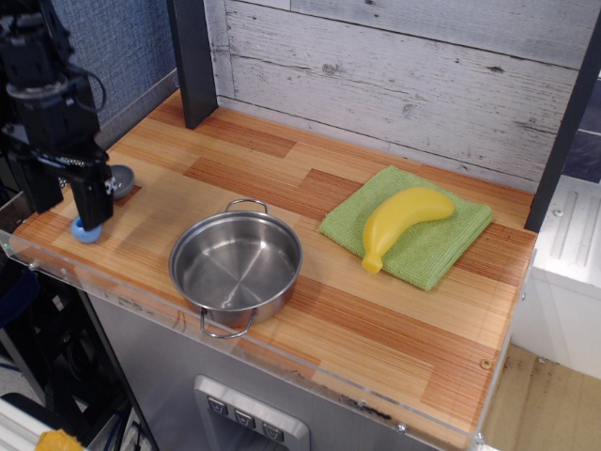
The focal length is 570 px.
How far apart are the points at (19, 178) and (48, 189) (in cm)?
2.5
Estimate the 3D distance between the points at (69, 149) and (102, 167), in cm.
3.0
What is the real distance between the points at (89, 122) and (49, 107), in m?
0.039
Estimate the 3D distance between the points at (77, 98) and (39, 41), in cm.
5.1
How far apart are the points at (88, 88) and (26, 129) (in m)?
0.052
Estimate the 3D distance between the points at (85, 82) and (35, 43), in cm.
5.1
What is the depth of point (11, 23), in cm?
39.5
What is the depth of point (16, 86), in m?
0.384
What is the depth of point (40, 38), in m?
0.371
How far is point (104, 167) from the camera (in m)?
0.410
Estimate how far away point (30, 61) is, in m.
0.375
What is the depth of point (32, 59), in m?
0.375
